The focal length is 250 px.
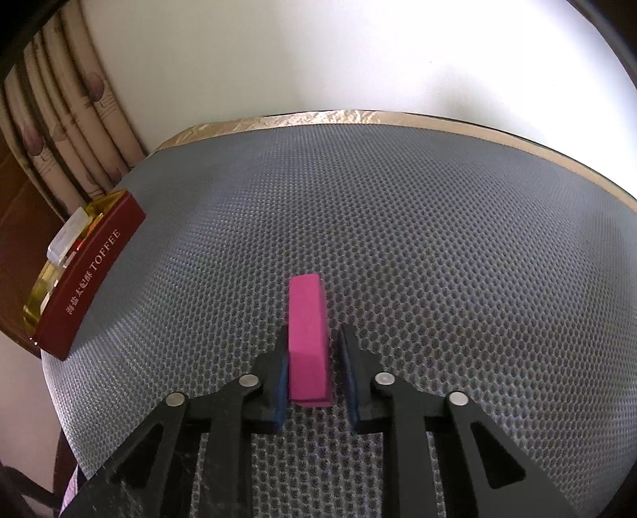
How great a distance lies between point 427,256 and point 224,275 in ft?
0.534

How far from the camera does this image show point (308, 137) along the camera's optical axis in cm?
33.1

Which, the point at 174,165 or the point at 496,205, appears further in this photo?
the point at 174,165

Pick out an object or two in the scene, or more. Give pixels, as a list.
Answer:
- magenta block [308,339]
- white wall [318,52]
- clear block [67,235]
- dark red toffee box [90,274]
- grey mesh mat [438,259]

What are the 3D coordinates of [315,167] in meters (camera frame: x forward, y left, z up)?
(0.272, -0.001, 0.118)

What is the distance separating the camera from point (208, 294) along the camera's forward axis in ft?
0.611

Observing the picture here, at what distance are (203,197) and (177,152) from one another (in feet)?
0.934

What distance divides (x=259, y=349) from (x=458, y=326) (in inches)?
5.12

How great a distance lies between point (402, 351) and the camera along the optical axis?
0.133 metres

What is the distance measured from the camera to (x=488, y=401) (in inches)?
3.90

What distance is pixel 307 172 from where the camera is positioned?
0.268 m

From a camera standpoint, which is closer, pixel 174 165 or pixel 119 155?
pixel 174 165

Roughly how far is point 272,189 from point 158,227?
161 mm

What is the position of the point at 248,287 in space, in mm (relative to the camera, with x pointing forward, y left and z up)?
(184, 51, -16)

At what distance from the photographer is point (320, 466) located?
101mm

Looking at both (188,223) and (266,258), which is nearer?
(266,258)

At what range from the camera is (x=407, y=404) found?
0.213ft

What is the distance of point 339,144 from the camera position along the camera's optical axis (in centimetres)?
29.8
